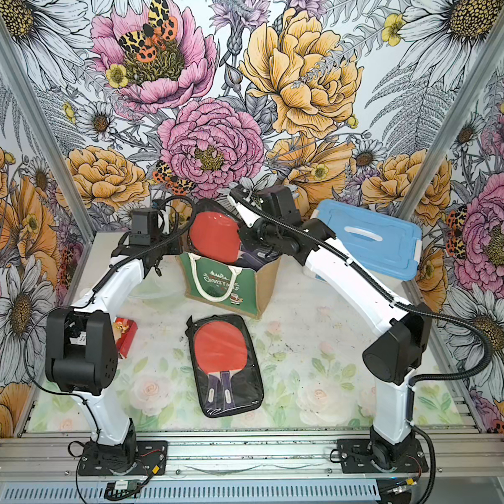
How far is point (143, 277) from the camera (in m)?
0.679
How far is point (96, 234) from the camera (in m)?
1.246
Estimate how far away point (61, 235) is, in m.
1.082
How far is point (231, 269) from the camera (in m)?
0.834
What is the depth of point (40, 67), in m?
0.834
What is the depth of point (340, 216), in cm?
104.9
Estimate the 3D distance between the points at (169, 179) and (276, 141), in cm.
38.6
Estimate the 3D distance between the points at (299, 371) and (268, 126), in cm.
72.4
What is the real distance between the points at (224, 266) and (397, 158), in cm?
69.4
